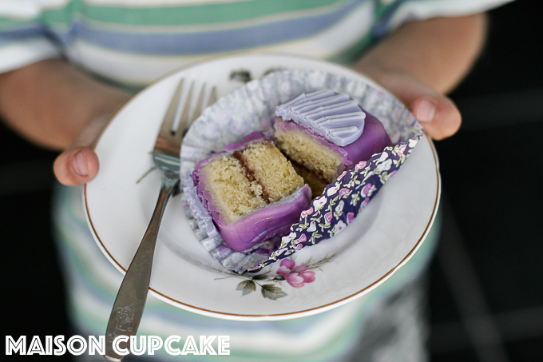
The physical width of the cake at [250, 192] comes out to 0.047 m.
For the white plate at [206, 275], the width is 0.152 m.
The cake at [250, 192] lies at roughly 0.312 m from the camera.
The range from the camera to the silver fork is 0.272 m.
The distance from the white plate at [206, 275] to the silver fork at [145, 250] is 0.028 m.
